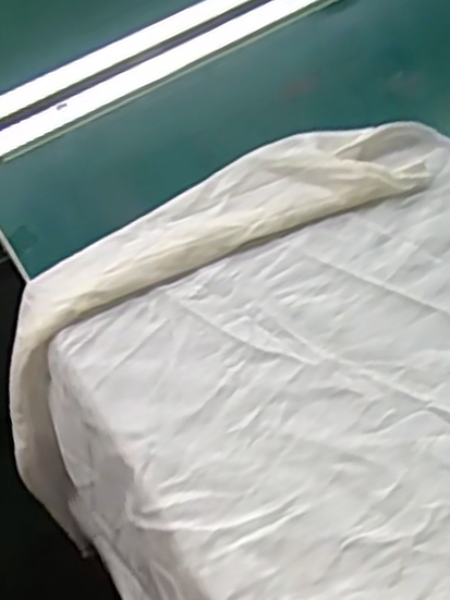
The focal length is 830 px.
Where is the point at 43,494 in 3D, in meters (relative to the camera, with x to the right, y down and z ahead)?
(-0.094, 0.100, 0.439)

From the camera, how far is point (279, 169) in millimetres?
382

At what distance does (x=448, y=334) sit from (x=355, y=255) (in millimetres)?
53

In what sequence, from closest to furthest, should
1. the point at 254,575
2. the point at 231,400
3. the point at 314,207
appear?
the point at 254,575 → the point at 231,400 → the point at 314,207

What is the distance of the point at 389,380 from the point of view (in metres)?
0.340

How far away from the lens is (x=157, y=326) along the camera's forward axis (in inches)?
14.16

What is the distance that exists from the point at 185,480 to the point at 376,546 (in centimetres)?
7.3

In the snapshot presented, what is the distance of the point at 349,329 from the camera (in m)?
0.353

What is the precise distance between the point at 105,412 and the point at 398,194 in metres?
0.164

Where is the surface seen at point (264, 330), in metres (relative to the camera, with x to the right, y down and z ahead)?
(0.017, 0.013, 0.353)

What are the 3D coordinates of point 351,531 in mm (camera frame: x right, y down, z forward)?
(46, 84, 312)

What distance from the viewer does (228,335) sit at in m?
0.353

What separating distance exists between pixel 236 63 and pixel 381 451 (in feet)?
0.804

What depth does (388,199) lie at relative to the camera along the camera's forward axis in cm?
38.1

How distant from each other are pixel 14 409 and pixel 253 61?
24.1 centimetres

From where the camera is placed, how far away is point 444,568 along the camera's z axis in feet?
1.000

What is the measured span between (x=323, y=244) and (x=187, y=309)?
0.069 m

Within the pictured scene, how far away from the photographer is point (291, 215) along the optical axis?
0.376 m

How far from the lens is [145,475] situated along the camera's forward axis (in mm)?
327

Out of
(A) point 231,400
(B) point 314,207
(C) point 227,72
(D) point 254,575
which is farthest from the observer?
(C) point 227,72

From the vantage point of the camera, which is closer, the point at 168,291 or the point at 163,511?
the point at 163,511

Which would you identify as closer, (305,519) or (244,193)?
(305,519)

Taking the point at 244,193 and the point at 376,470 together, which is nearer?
the point at 376,470
